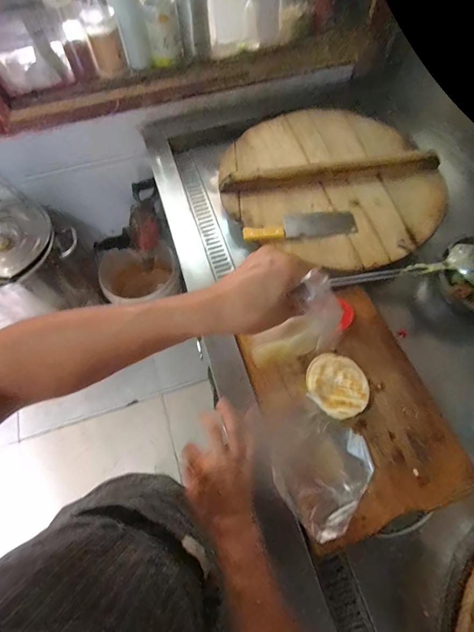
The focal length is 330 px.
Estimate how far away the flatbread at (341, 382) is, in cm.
63.7
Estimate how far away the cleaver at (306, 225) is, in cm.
78.6
